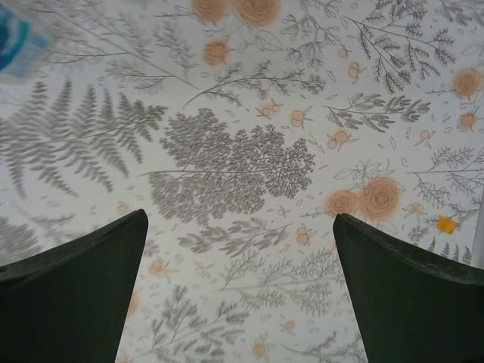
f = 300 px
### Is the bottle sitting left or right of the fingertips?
left

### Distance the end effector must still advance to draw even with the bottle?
15.4 cm

